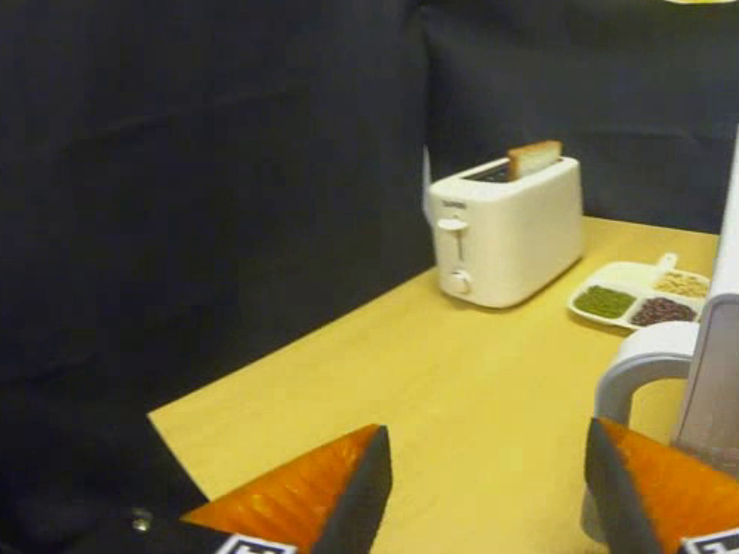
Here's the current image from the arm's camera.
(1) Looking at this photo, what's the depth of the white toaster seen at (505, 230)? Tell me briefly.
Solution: The white toaster seen at (505, 230) sits about 0.498 metres away.
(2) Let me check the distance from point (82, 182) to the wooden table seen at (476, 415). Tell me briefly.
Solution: approx 0.642 metres
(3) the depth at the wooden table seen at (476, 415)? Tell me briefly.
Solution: I'd estimate 0.406 metres.
